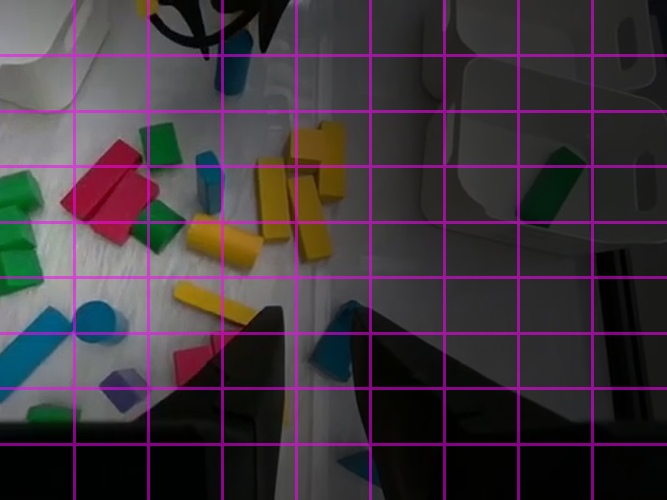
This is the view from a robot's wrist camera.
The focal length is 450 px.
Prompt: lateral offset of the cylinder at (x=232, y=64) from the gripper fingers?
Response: left: 1.7 inches

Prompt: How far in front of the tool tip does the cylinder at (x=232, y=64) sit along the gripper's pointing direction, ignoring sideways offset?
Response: 13.1 inches

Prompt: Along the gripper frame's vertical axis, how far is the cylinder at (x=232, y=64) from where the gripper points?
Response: up: 2.7 inches

